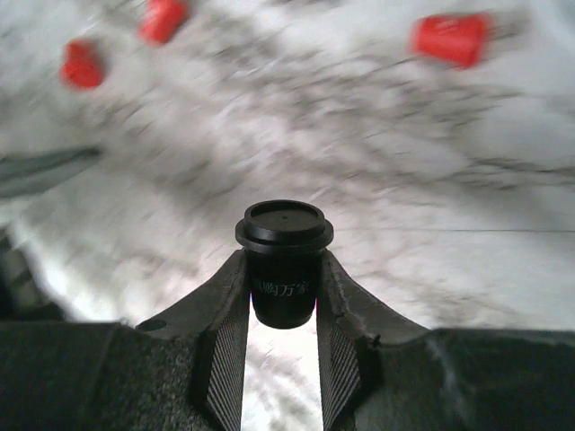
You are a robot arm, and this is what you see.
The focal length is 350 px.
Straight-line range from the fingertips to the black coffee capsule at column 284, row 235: 3.5 centimetres.
